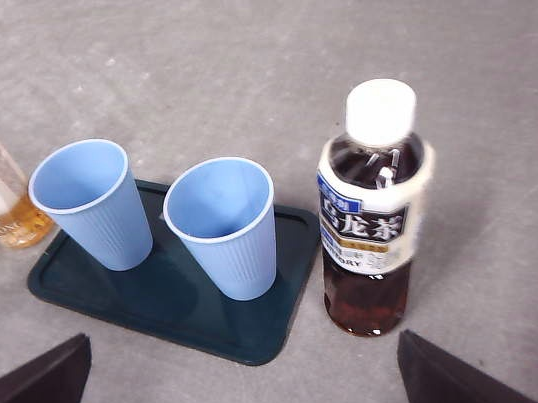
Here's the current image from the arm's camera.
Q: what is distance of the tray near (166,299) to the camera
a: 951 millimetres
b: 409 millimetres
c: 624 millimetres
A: b
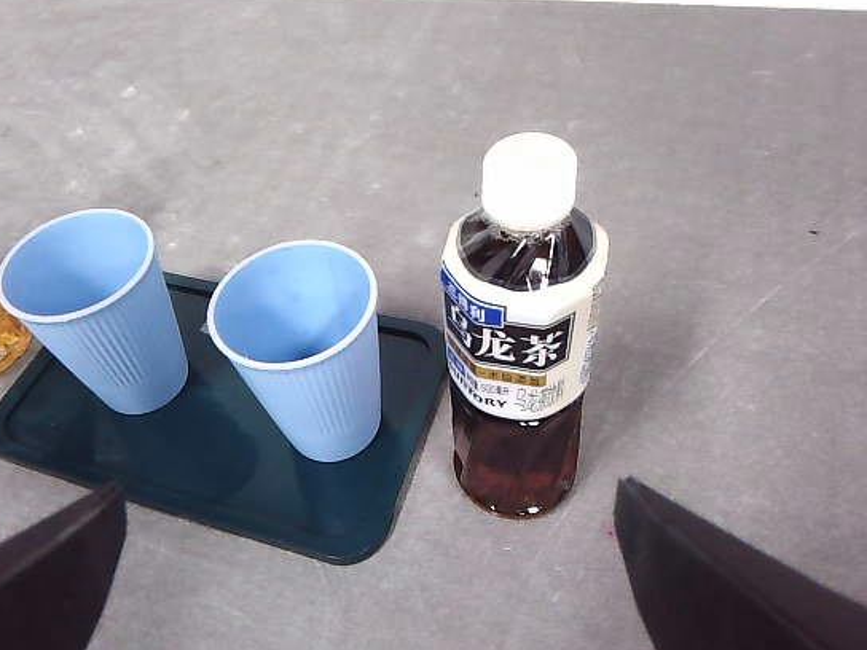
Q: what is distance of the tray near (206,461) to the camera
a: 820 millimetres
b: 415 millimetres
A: b
